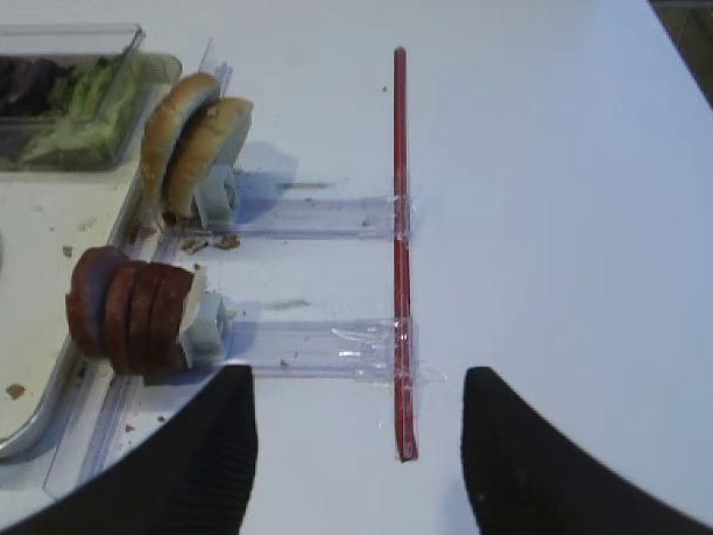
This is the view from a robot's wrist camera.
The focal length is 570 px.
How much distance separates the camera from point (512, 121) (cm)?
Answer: 48.2 cm
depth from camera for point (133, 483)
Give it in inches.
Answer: 3.0 in
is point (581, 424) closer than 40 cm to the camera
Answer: yes
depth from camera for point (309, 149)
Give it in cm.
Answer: 46.8 cm
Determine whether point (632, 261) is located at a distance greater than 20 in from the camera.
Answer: no
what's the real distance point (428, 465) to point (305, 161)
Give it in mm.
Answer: 257 mm
